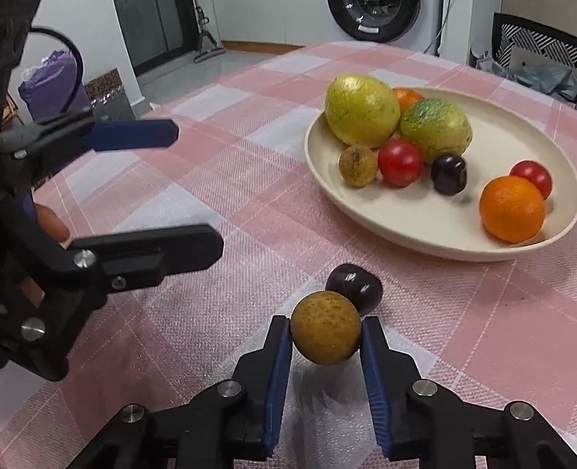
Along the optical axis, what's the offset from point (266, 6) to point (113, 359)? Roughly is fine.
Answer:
-1.80 m.
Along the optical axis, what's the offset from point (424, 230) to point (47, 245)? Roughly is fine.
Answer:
-0.09 m.
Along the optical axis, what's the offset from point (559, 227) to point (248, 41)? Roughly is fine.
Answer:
2.20 m.
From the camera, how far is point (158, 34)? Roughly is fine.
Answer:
2.16 m.
